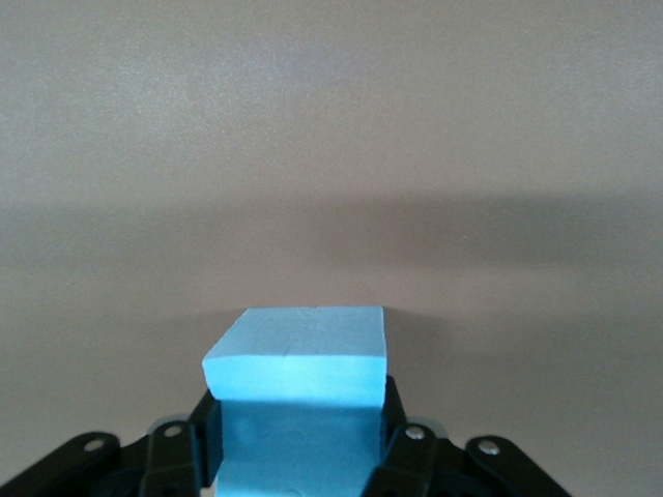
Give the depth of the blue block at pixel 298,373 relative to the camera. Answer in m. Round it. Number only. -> 0.13
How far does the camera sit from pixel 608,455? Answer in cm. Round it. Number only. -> 19
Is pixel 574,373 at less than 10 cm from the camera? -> No
